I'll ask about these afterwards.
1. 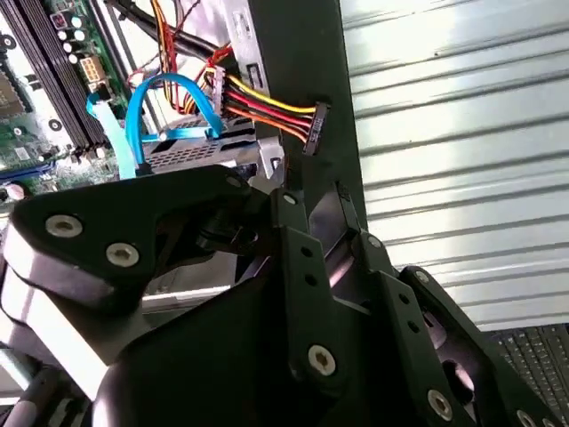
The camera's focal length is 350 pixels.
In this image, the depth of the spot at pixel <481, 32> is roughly 29.5 cm.
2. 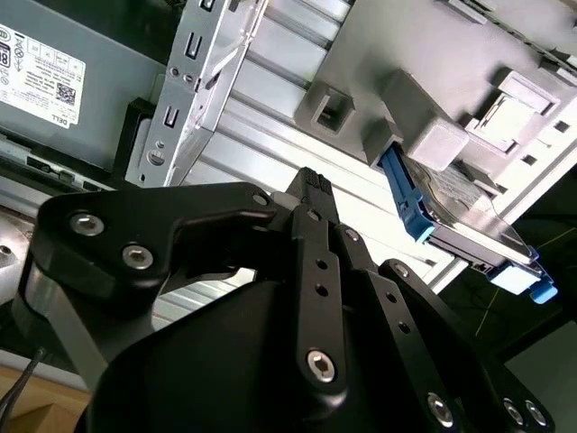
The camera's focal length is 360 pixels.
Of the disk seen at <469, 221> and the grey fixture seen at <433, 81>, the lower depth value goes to the disk.
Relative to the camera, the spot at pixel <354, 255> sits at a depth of 11.6 cm.
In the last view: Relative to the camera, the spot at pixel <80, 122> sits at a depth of 20.3 cm.
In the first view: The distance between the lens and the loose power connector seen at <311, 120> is 15.5 cm.
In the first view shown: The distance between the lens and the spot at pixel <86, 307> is 6.7 cm.
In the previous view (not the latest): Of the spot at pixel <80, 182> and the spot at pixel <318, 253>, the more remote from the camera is the spot at pixel <80, 182>.
